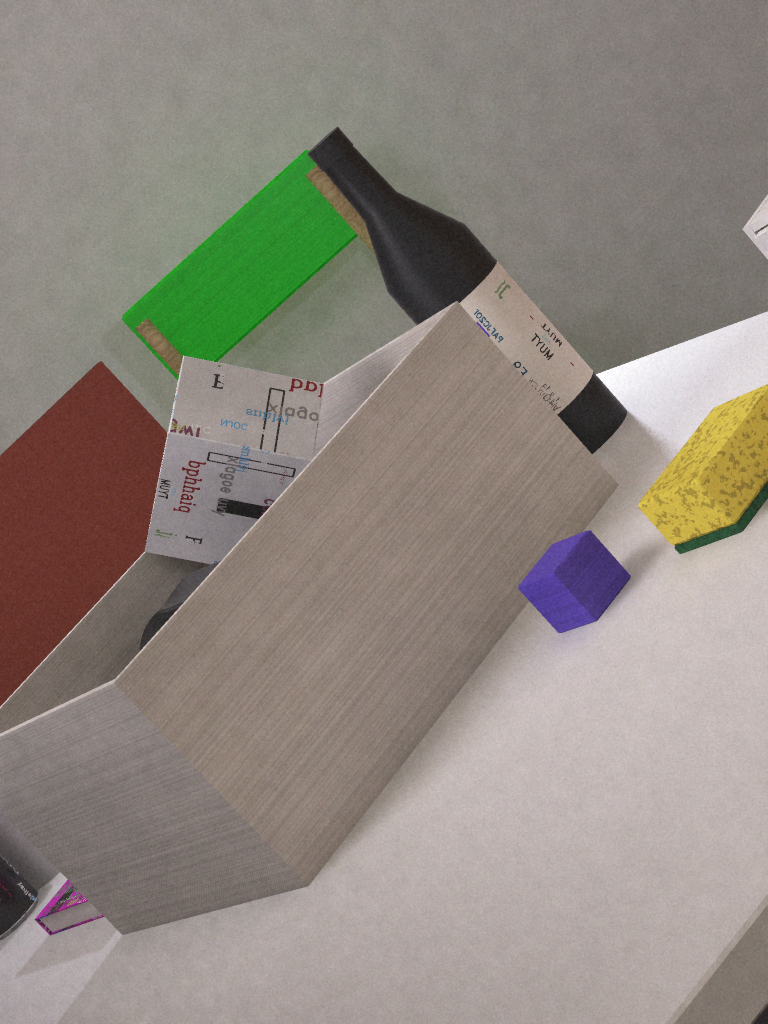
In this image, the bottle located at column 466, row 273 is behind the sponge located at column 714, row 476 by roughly 0.36 m.
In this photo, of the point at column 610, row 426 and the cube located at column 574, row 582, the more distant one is the point at column 610, row 426.
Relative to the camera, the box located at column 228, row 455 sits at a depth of 1.56 m.
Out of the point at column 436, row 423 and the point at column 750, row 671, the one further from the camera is the point at column 436, row 423.
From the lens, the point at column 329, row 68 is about 4.14 m away.
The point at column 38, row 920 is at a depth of 1.73 m.
